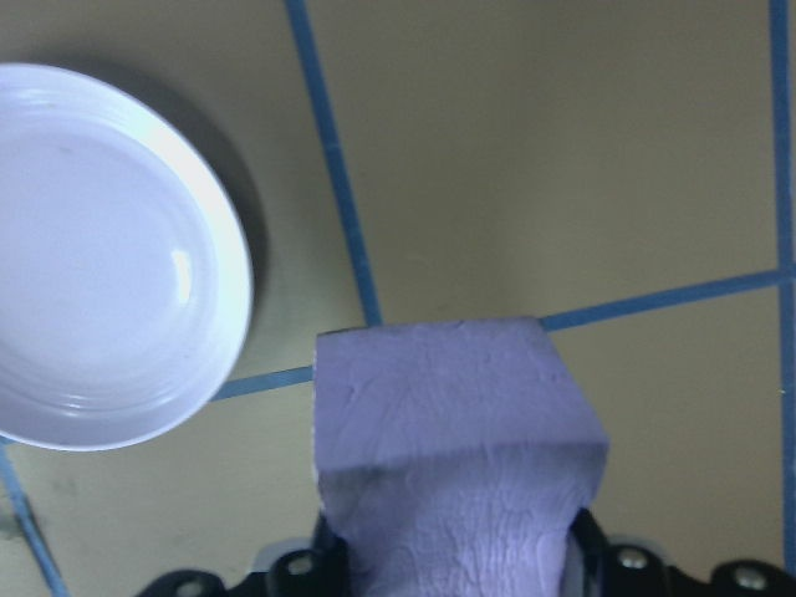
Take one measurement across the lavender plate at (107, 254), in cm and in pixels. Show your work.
Actual size ≈ 18.2 cm
Opposite edges: (126, 95), (126, 445)
Size in the image = 445 - 95 = 350 px
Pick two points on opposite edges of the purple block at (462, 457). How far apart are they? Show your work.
Actual size ≈ 6.4 cm
Opposite edges: (315, 457), (606, 457)
Size in the image = 606 - 315 = 291 px
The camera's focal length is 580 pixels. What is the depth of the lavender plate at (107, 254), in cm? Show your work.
Distance from the camera = focal length · actual size / size in the image = 580 · 18.2 / 350 = 30.2 cm
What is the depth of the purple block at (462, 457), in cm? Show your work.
Distance from the camera = focal length · actual size / size in the image = 580 · 6.4 / 291 = 12.8 cm
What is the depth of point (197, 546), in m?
0.37
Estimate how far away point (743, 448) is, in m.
0.36
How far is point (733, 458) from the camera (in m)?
0.36
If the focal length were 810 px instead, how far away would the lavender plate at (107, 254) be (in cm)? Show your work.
Distance from the camera = focal length · actual size / size in the image = 810 · 18.2 / 350 = 42.1 cm
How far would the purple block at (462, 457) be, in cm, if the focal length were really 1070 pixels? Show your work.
Distance from the camera = focal length · actual size / size in the image = 1070 · 6.4 / 291 = 23.5 cm
